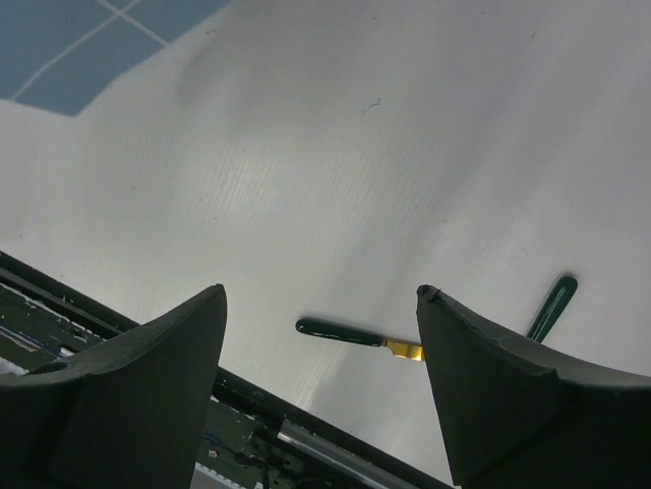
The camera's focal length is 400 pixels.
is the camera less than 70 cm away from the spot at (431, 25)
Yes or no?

yes

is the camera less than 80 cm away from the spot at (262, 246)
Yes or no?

yes

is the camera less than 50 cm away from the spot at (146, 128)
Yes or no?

yes

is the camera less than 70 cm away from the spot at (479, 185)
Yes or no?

yes

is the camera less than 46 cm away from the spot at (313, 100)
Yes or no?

yes

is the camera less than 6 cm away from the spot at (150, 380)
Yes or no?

no

